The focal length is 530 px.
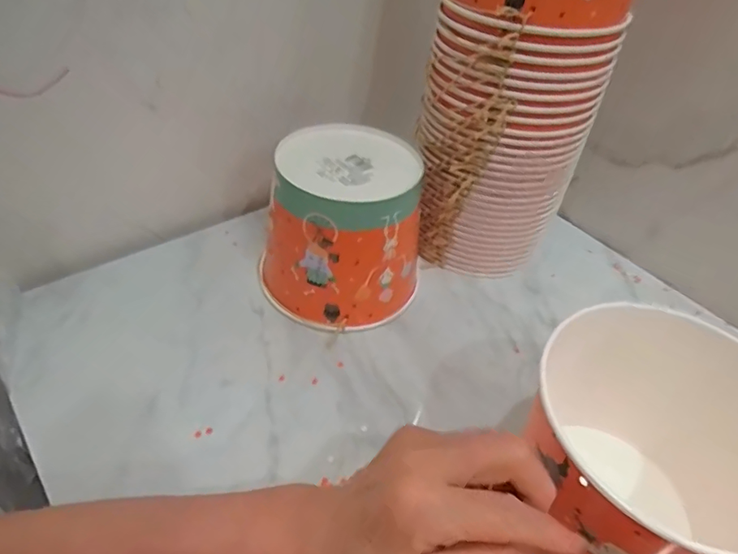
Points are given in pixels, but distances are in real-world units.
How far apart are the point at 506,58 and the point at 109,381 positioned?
16.19 inches

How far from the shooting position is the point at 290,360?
46.5 centimetres

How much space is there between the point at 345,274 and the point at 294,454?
153 mm

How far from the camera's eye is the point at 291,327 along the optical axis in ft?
1.624

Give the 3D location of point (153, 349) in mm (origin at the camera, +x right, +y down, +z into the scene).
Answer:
(-183, 62, 450)

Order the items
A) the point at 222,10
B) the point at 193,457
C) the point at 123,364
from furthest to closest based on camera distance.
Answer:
the point at 222,10, the point at 123,364, the point at 193,457

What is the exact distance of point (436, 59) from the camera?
48.1 centimetres

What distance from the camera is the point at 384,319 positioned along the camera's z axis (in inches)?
19.82

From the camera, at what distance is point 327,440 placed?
407 millimetres

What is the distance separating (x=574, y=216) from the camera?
2.147 feet

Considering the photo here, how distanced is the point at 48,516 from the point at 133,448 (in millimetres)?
85

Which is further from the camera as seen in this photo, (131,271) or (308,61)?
(308,61)

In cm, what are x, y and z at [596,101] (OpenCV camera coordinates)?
(20.8, -16.0, 47.8)

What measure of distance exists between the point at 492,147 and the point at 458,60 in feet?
0.262

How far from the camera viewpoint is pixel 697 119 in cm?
49.9

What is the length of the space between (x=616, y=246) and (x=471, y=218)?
0.217m

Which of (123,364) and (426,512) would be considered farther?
(123,364)

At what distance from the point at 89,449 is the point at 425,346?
0.284 metres

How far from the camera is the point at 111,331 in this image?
1.529ft

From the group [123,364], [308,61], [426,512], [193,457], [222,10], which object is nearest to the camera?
[426,512]

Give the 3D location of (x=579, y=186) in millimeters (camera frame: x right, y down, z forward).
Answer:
(255, -109, 633)

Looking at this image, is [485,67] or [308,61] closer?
[485,67]

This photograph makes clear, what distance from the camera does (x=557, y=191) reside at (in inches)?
20.76
